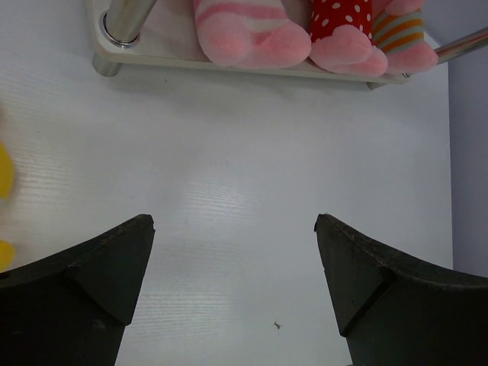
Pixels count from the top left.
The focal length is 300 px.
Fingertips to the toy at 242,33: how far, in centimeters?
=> 15.7 cm.
